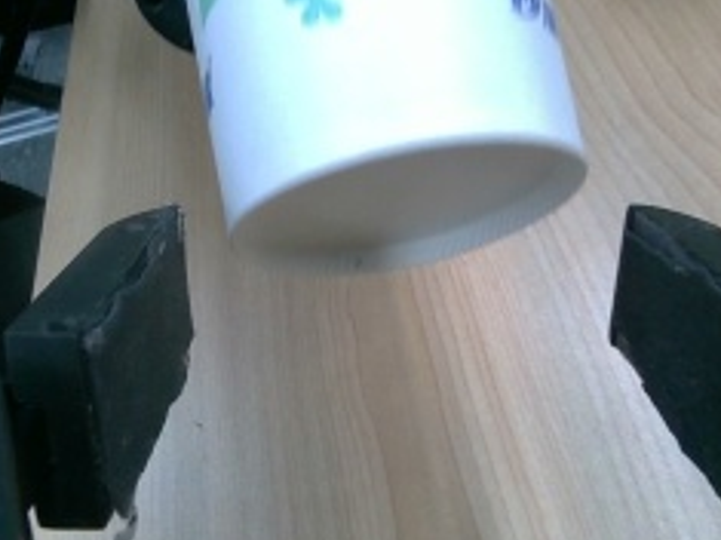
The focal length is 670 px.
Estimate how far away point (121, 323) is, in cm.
7.2
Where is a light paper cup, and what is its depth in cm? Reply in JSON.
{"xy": [388, 90], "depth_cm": 7.9}
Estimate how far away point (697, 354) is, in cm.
7.8
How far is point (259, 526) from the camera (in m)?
0.182
